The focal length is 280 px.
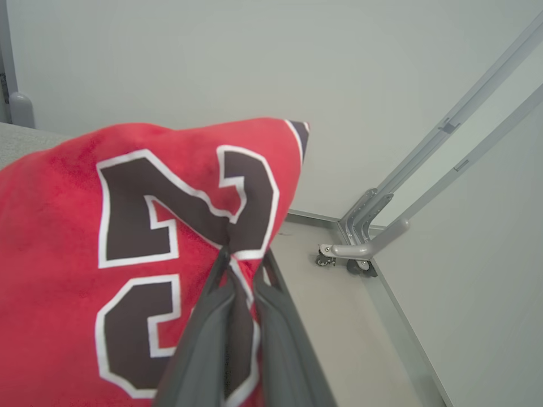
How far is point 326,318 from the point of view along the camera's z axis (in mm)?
764

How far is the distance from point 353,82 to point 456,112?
303mm

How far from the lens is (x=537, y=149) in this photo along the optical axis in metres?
0.58

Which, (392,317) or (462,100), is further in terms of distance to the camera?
(392,317)

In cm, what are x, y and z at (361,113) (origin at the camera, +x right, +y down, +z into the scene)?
(21.0, -21.4, 71.4)

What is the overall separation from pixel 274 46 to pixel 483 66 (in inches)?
19.30

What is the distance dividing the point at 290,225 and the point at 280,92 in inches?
18.01

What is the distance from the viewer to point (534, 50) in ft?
2.21

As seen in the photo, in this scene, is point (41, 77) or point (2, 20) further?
point (41, 77)

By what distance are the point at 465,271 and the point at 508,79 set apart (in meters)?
0.46

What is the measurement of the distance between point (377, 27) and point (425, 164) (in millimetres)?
432

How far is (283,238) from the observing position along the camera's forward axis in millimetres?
904

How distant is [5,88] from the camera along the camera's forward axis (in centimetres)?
50.1

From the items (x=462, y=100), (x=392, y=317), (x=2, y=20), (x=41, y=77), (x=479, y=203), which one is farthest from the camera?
(x=392, y=317)

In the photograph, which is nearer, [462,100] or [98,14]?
[98,14]

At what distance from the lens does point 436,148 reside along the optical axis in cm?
81.0

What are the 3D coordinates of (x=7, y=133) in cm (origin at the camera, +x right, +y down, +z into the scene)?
(-30.3, -8.2, 29.1)

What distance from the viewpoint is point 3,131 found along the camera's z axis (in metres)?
0.29

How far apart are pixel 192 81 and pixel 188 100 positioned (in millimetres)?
42

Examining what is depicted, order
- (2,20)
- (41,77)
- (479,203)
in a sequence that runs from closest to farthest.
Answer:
(2,20) → (41,77) → (479,203)

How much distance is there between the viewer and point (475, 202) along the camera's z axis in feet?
2.15

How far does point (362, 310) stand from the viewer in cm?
84.4

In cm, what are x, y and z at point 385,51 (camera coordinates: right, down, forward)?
(23.1, -31.3, 62.4)
